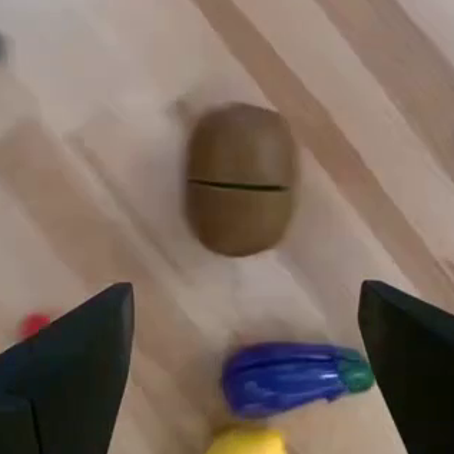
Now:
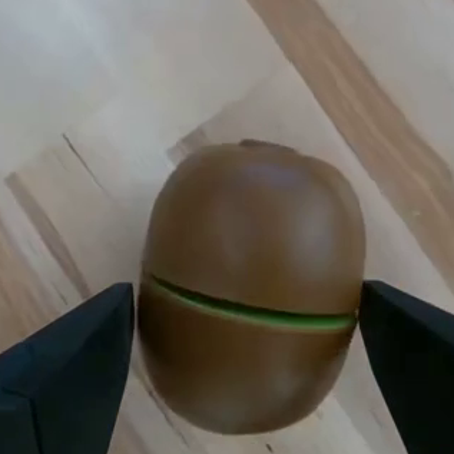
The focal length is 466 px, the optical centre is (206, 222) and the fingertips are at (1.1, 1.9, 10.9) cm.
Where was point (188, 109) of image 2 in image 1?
[173, 87]
